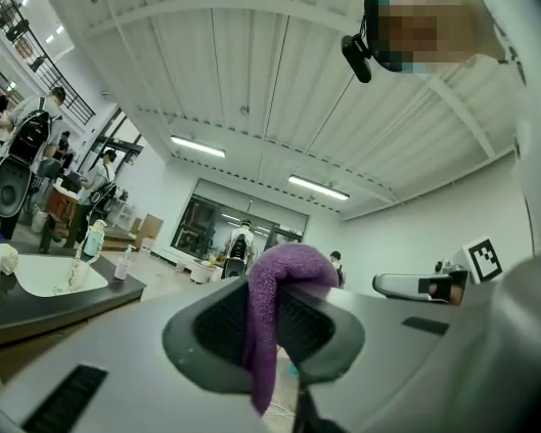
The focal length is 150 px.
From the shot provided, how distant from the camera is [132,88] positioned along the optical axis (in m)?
1.561

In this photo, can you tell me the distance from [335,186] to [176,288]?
148.05 inches

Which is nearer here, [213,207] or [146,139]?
[146,139]

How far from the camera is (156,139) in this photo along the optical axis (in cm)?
305.8

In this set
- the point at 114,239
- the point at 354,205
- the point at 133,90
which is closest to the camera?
the point at 133,90

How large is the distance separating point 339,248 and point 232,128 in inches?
166.78

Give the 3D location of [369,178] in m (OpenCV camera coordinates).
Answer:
(1.831, -0.659, 2.573)

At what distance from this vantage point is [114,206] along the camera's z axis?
9.571 ft

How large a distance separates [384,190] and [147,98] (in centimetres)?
474.6

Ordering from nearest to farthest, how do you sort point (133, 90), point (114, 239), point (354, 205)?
point (133, 90) < point (114, 239) < point (354, 205)

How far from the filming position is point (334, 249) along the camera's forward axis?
14.871 feet

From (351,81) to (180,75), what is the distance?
2.107 m

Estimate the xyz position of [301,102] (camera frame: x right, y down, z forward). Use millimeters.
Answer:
(395, -1340, 1565)

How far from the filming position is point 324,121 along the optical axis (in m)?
1.740

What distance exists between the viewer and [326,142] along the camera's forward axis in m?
2.100

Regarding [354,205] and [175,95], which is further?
[354,205]

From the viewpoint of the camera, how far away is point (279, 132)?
2.161 m

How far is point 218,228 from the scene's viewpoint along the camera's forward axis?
424.7 cm

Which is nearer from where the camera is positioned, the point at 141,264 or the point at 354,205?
the point at 141,264

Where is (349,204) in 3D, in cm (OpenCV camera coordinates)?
(205.3, -29.4, 385.3)

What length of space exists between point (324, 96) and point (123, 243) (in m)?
4.644

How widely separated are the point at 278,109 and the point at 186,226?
3821 mm

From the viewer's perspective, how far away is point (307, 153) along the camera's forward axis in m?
2.460
